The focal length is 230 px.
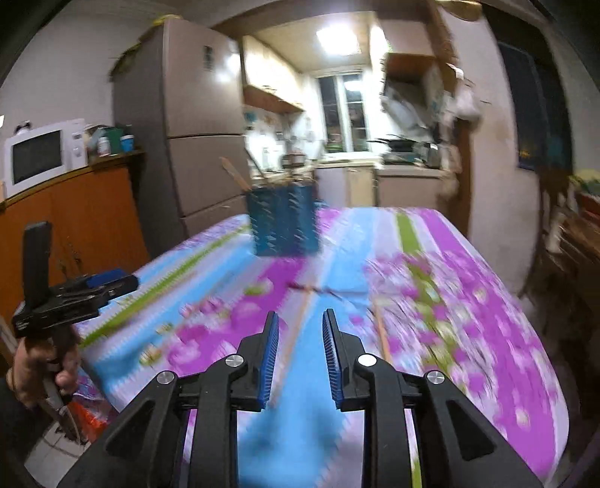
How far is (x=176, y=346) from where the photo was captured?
243 millimetres

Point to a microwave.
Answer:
(41, 154)

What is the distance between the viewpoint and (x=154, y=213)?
0.96m

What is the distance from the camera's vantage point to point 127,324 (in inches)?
11.38

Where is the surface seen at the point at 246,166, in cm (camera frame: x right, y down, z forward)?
(-30.0, -51.8, 124.1)

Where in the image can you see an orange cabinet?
(86, 210)

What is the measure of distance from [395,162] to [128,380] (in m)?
2.18

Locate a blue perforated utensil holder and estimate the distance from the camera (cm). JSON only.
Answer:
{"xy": [285, 222], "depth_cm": 42.3}

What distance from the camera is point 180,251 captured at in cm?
58.3

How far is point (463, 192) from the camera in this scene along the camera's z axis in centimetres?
109.5

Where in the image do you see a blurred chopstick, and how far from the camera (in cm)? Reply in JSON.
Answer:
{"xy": [383, 338], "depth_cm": 21.9}

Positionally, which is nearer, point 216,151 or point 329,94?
point 216,151

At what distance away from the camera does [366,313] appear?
264mm

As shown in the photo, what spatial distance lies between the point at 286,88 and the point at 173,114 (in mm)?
2128

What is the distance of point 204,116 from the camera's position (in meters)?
0.88

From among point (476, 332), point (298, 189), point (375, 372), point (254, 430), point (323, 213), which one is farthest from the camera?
point (323, 213)

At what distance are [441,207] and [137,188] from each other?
6.166ft

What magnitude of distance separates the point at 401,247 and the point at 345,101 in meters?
3.39

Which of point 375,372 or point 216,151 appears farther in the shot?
point 216,151

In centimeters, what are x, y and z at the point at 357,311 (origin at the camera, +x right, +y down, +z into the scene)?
(7.2, 6.7, 27.0)

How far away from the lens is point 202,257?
517mm

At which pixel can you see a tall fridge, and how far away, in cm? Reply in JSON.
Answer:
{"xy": [195, 113], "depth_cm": 83.0}
